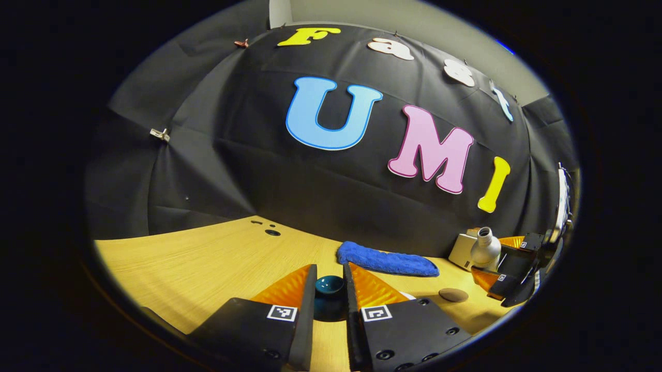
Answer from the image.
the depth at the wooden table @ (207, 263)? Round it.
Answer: 8 in
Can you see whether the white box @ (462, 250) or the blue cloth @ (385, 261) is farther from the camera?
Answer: the white box
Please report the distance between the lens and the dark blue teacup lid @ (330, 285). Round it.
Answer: 4 in
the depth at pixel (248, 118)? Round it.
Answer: 20 in
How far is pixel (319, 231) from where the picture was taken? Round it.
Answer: 24 in
